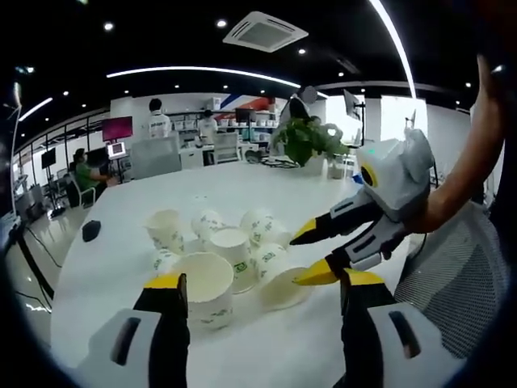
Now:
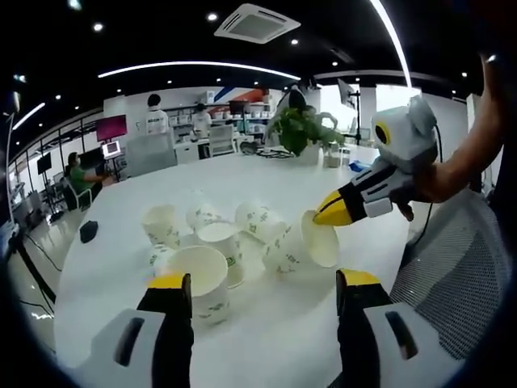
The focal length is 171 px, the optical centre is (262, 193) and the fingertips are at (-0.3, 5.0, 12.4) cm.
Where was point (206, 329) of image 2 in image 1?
[207, 333]
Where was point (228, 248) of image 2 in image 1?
[233, 256]
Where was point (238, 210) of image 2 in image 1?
[243, 219]
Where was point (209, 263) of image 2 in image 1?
[214, 271]
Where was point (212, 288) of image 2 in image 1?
[217, 295]
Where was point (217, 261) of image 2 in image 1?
[222, 269]
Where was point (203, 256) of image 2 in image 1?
[207, 263]
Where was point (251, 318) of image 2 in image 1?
[254, 324]
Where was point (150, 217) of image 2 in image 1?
[154, 220]
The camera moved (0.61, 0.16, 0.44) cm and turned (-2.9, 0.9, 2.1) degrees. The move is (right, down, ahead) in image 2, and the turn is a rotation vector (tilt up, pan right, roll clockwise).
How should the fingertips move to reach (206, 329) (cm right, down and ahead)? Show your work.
Match in image 1: (207, 333)
Lens distortion: too large to triangulate
Estimated depth: about 15.2 cm
Right of the camera: about -6.9 cm
Down from the camera: about 16.7 cm
Offset = (right, down, depth) - fingertips = (-6.9, 16.7, 15.2) - (-0.3, 5.0, 12.4) = (-6.6, 11.7, 2.8) cm
Would the fingertips close on that exact spot? no
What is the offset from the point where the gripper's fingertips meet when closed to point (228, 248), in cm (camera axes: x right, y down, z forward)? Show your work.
Match in image 1: (233, 256)
Lens distortion: small
Without the rotation = (233, 256) rotated by (2.9, -0.9, -2.1) degrees = (233, 248)
Disparity in x = 233 - 228 = 5 px, too small to triangulate
Estimated depth: about 20.1 cm
Right of the camera: about -4.3 cm
Down from the camera: about 6.8 cm
Offset = (right, down, depth) - fingertips = (-4.3, 6.8, 20.1) - (-0.3, 5.0, 12.4) = (-4.0, 1.8, 7.7) cm
Would the fingertips close on that exact spot? no
